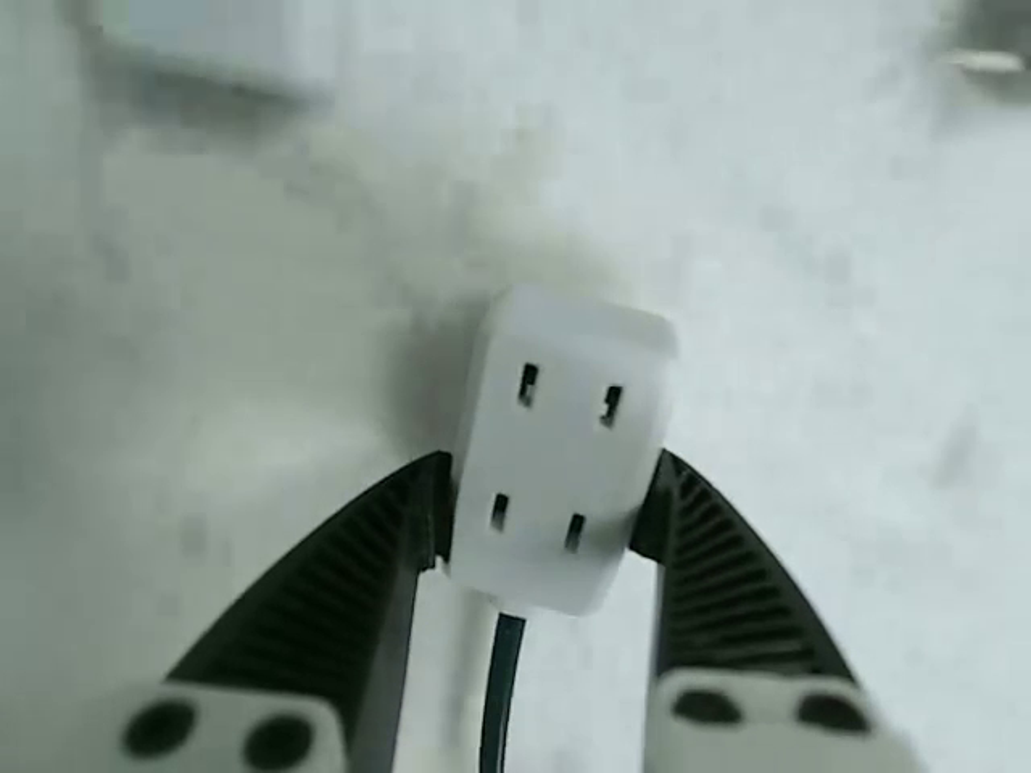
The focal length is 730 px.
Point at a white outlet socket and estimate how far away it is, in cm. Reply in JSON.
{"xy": [564, 443], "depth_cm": 11.9}
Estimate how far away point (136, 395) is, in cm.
15.5
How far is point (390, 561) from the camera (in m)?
0.10
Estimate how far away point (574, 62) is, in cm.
13.8
